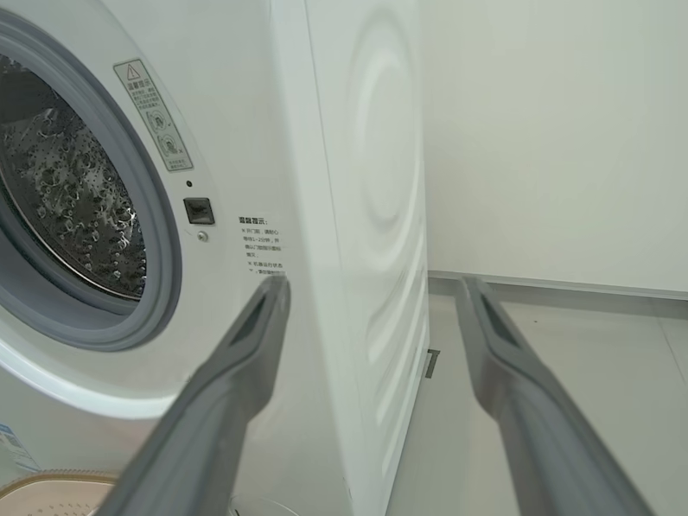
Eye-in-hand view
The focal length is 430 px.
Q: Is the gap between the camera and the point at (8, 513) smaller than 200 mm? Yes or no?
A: no
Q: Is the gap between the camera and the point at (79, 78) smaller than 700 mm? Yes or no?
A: yes
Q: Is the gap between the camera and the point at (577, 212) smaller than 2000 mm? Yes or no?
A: yes
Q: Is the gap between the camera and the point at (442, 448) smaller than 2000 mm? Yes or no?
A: yes
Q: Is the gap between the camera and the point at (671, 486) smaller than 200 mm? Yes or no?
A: no
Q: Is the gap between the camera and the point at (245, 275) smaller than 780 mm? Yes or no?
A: yes
